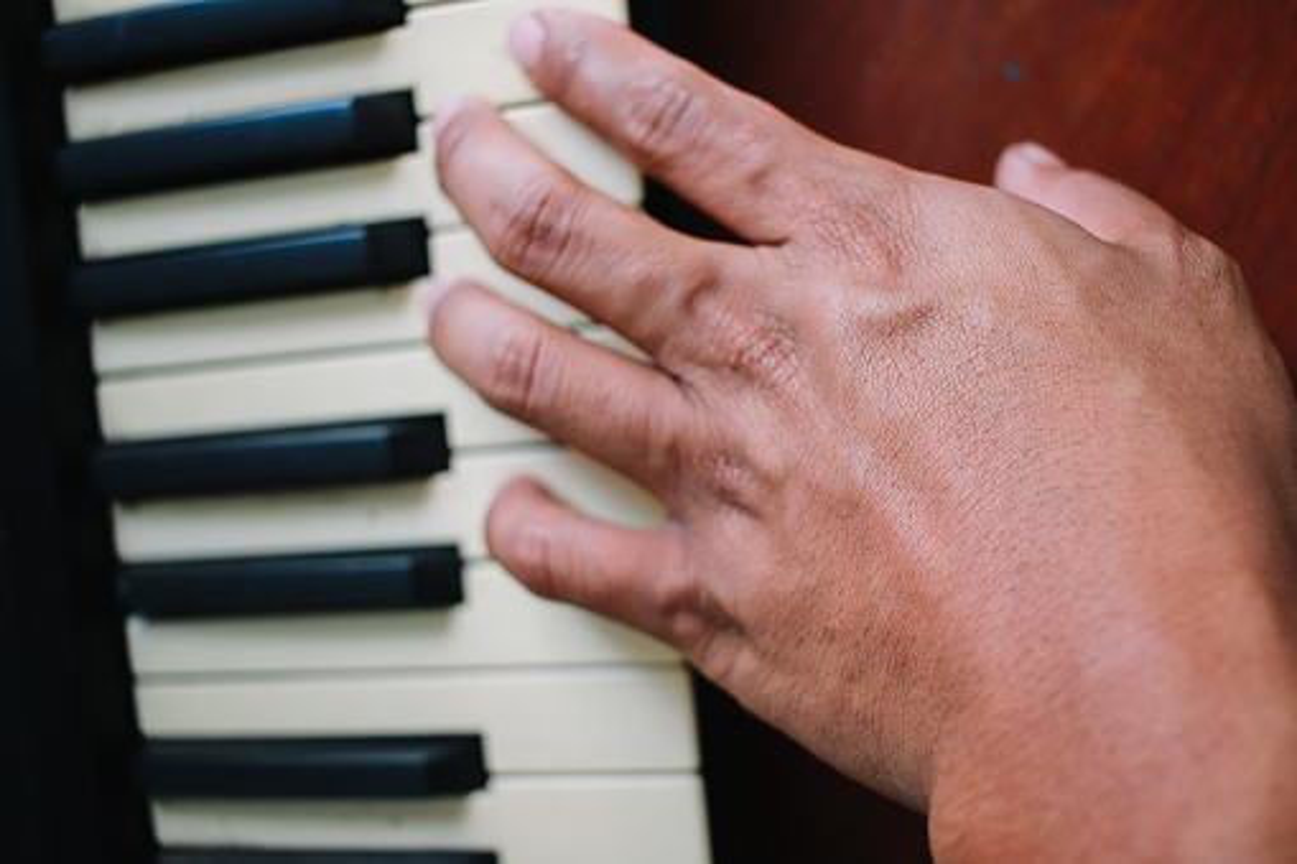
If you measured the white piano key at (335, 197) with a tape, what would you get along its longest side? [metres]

About 0.115 metres, I think.

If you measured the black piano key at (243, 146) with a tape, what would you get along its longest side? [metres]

About 0.077 metres, I think.

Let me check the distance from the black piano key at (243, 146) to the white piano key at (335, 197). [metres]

They're about 0.022 metres apart.

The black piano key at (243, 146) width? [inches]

About 0.5 inches across.

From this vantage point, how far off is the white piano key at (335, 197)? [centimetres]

31.3 centimetres from the camera.

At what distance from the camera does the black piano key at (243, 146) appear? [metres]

It's roughly 0.312 metres from the lens.

